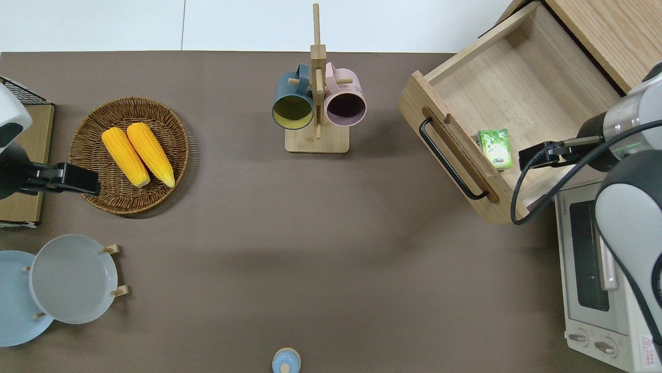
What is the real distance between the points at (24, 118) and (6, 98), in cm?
2.4
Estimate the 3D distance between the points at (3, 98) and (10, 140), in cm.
4.1
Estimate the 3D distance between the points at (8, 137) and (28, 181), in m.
0.09
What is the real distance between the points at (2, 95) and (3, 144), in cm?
4.9
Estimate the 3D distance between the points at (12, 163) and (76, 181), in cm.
6.6
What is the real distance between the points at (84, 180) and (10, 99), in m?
0.13
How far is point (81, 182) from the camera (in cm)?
45.6
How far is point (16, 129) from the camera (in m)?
0.36
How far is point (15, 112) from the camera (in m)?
0.35
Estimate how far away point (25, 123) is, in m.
0.36
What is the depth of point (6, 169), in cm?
38.8
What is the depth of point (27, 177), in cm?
41.4
